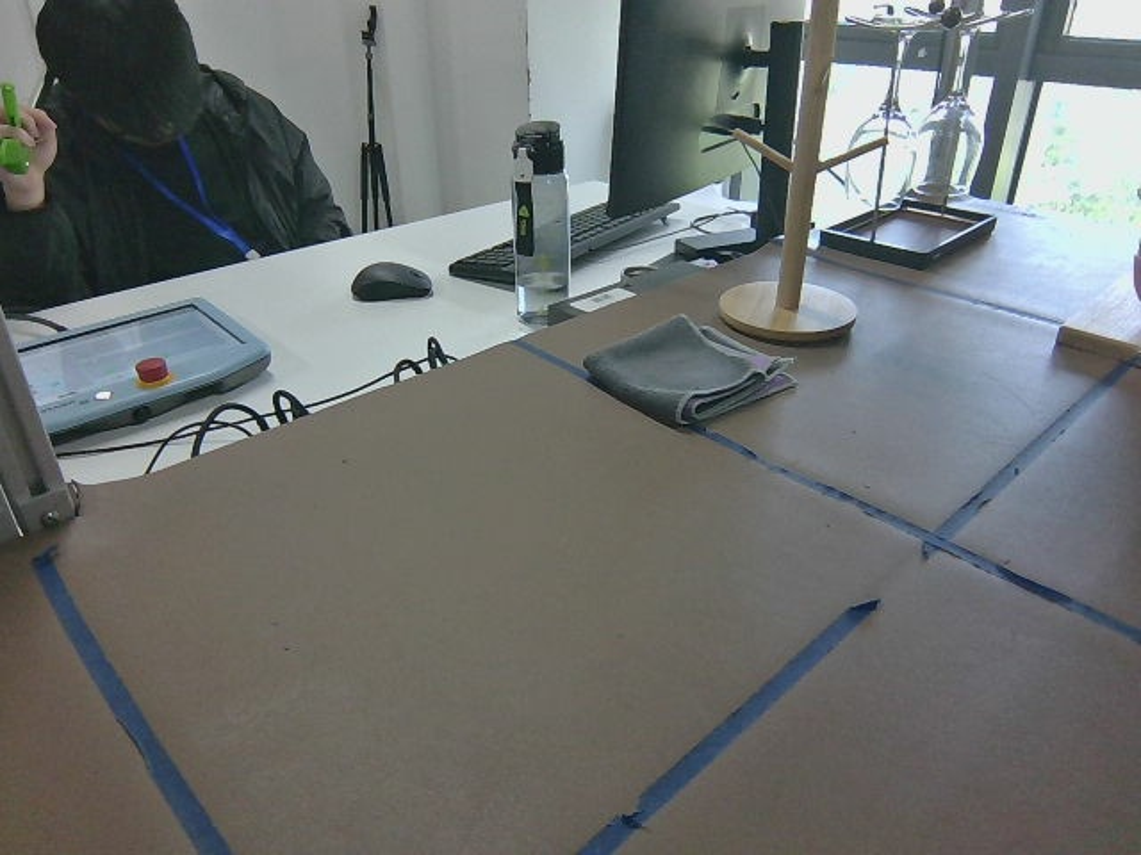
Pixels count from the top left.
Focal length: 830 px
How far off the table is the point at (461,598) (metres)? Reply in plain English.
It's 0.000 meters up.

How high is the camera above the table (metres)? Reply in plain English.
It's 0.312 meters up.

